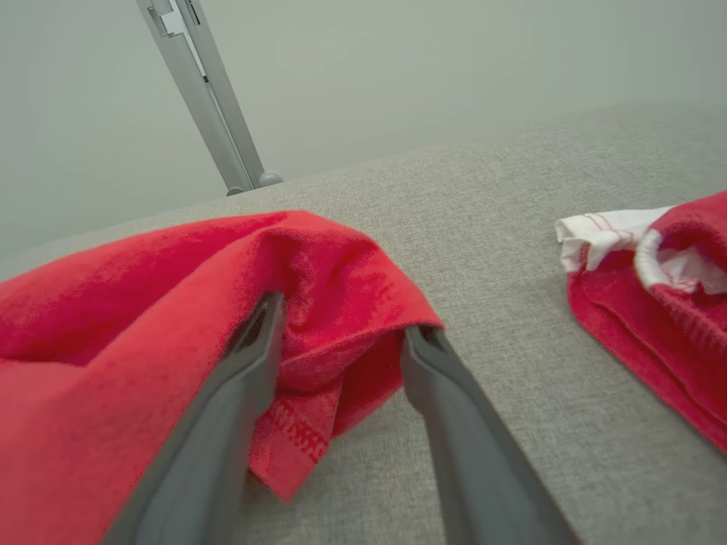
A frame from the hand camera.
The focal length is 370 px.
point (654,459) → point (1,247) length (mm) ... 943
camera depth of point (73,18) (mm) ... 431
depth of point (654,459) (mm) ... 117
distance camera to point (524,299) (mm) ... 168
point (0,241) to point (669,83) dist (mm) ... 1162
